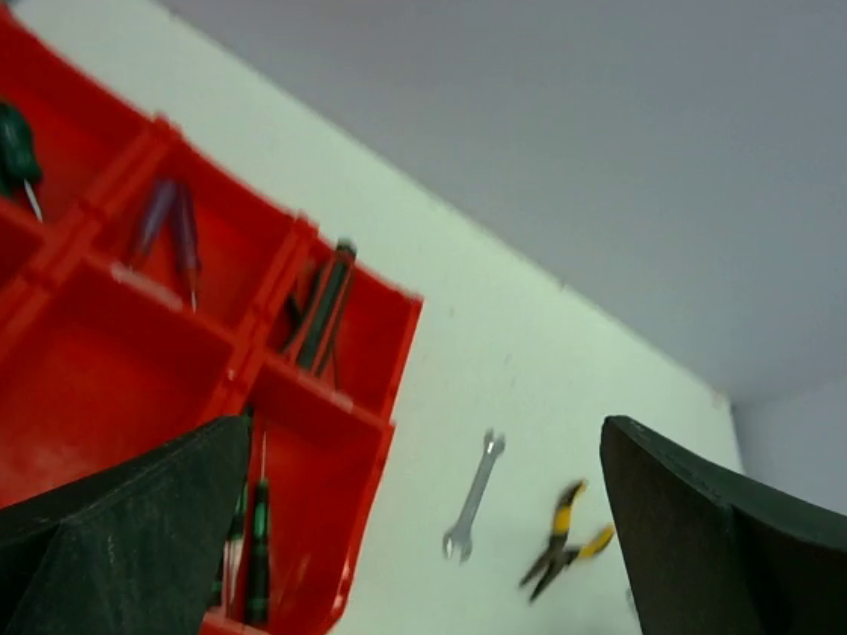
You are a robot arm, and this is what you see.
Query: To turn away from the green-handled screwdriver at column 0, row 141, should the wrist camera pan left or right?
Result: right
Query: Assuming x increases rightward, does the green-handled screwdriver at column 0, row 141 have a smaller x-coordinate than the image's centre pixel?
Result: yes
